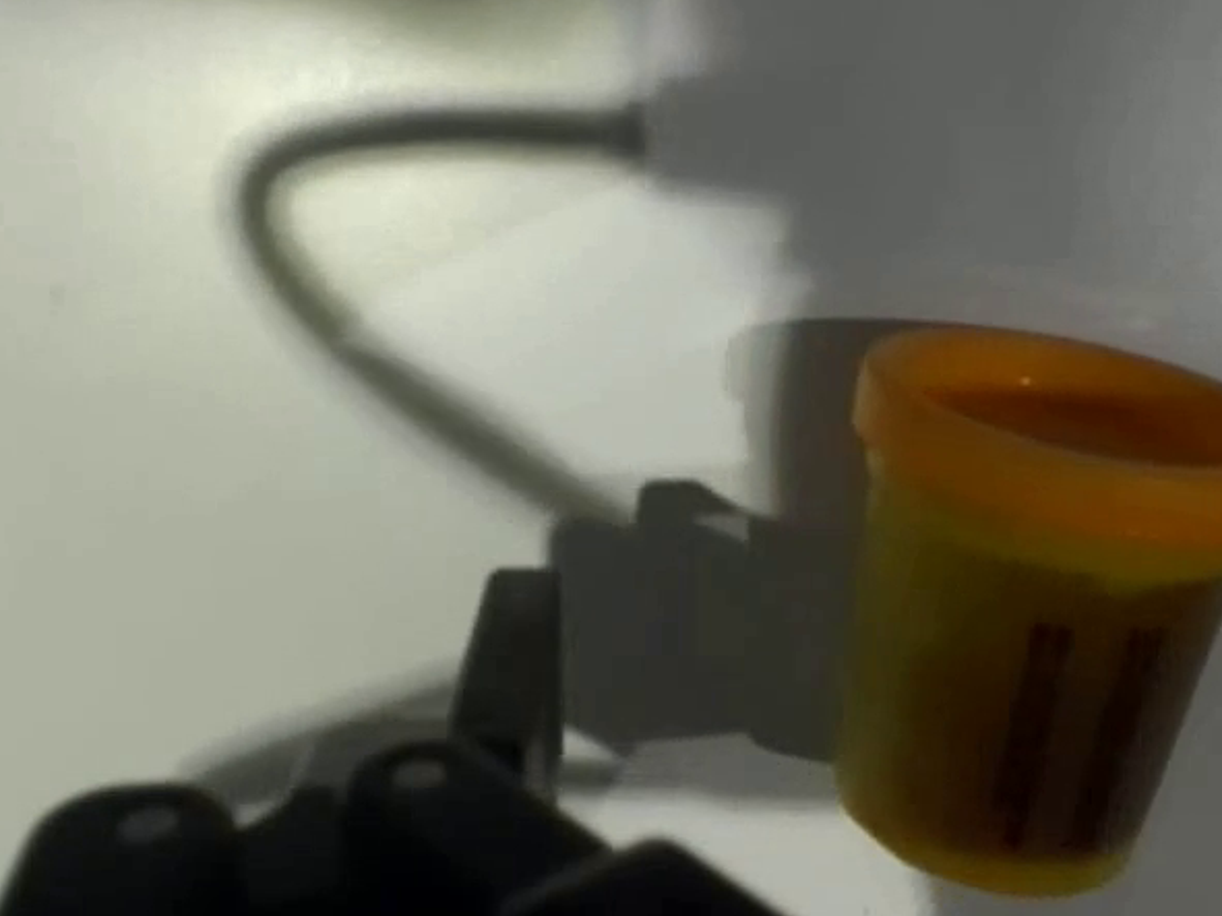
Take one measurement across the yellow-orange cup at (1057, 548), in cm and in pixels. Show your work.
True size ≈ 6.8 cm
Endpoints: (985, 888), (1101, 348)
Apparent size = √((1101 − 985)² + (888 − 348)²) = 552 px
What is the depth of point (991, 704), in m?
0.17
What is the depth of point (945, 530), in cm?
16.4
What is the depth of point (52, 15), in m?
0.19
